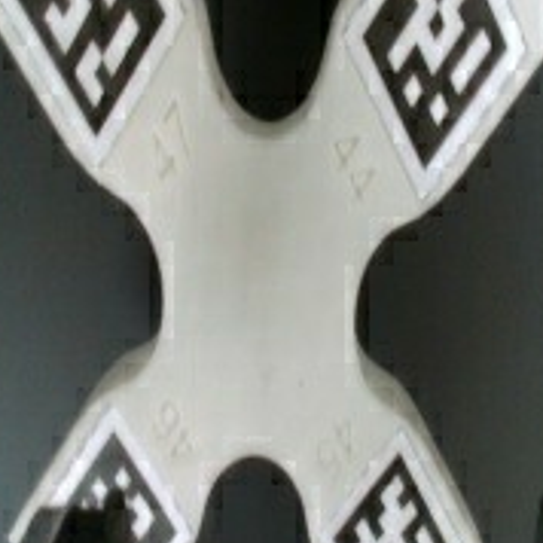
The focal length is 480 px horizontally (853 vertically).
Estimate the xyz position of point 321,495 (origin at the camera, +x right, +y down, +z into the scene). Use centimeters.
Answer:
(1.1, 2.9, 10.9)

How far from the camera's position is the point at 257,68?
0.131m

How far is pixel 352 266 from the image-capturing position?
100 millimetres

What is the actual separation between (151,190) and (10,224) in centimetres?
6.6

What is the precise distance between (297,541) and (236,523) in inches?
0.79

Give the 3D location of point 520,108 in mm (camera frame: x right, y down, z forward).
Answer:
(68, -25, 129)

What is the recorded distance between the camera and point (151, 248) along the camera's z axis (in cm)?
14.0

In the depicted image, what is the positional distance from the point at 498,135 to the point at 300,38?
57mm

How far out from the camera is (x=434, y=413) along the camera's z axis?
148mm

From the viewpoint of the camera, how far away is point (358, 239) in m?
0.099

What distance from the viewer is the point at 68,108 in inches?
3.71

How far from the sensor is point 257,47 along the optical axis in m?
0.130

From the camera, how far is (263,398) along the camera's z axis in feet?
0.345

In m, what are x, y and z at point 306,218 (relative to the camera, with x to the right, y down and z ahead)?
(0.007, -0.006, 0.098)

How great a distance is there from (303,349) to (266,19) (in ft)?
0.177

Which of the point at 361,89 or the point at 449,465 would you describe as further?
the point at 449,465

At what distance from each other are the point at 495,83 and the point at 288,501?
0.096m

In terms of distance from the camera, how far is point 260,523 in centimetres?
15.6

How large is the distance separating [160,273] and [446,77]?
0.085 m

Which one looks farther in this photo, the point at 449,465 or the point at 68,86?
the point at 449,465

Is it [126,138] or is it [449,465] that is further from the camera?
[449,465]
